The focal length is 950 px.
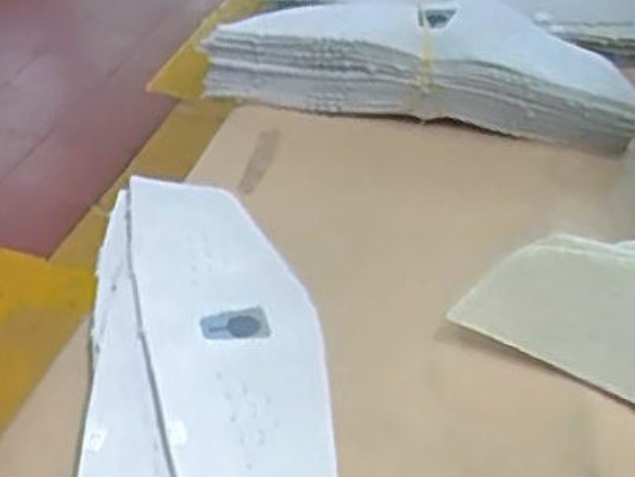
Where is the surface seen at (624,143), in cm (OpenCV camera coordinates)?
(14.5, -4.5, 46.0)

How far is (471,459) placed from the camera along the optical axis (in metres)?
0.31

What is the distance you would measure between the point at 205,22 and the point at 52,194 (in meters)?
0.73

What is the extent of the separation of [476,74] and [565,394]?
17.8 cm

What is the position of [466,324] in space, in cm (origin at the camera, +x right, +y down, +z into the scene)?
(5.2, 3.0, 33.5)

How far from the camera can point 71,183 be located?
1.91m

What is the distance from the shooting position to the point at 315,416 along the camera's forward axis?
285 mm

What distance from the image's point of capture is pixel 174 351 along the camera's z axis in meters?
0.31

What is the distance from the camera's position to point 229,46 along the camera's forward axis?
1.560ft

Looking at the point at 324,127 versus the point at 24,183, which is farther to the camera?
the point at 24,183

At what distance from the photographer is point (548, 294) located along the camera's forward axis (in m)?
0.32

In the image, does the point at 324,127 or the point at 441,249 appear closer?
the point at 441,249

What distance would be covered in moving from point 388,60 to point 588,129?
0.326 feet

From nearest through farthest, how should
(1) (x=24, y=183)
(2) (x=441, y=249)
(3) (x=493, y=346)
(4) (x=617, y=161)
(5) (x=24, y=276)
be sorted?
(3) (x=493, y=346) → (2) (x=441, y=249) → (4) (x=617, y=161) → (5) (x=24, y=276) → (1) (x=24, y=183)

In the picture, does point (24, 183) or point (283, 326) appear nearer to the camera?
point (283, 326)

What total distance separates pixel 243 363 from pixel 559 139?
0.23 meters

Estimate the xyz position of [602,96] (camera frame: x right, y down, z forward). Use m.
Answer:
(0.131, -0.065, 0.448)

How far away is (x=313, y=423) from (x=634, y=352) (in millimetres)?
111

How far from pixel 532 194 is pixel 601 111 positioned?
0.166 feet

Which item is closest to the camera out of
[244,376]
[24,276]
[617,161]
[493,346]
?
[244,376]

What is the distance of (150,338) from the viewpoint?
31.4cm

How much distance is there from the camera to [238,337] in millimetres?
315

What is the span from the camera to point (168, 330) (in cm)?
31.7
